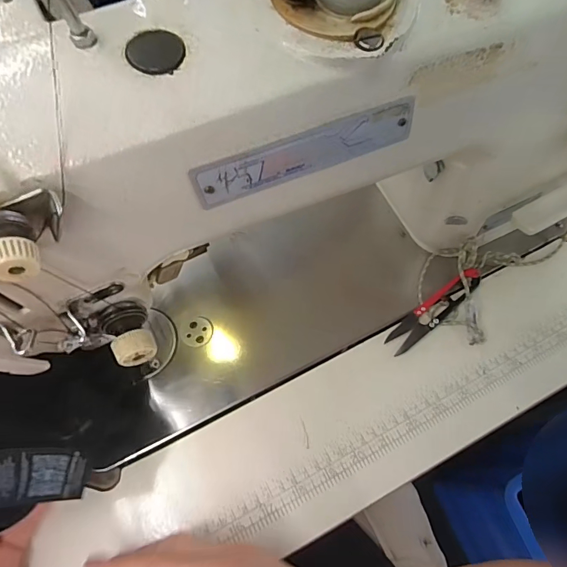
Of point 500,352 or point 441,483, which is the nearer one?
point 500,352

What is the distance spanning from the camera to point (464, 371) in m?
0.327

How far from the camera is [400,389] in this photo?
0.327m

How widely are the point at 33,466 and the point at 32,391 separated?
4.3 centimetres

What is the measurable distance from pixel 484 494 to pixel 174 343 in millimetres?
681

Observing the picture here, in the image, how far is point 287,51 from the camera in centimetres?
17.3

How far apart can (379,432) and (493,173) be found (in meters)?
0.216

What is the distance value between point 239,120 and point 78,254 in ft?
0.294

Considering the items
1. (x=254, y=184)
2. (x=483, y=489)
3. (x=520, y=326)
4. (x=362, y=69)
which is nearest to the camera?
(x=362, y=69)

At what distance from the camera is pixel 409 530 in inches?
17.28

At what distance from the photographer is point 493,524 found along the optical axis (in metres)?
0.673

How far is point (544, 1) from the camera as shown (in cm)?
18.5

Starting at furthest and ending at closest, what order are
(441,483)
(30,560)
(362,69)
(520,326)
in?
(441,483) > (520,326) > (30,560) > (362,69)

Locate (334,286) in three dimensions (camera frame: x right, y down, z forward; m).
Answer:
(0.071, 0.008, 0.525)

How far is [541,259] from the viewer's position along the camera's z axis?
361mm

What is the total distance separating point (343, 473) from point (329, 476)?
0.011 meters

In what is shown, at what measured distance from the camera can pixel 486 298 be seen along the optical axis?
352mm

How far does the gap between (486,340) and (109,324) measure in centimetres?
29.1

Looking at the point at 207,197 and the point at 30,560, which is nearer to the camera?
the point at 207,197

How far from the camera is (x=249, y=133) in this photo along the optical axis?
6.99 inches

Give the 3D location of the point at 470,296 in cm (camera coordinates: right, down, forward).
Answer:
(16.8, 1.3, 34.5)

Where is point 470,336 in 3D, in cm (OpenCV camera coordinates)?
(16.6, 4.8, 33.6)

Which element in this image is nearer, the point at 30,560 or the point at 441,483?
the point at 30,560
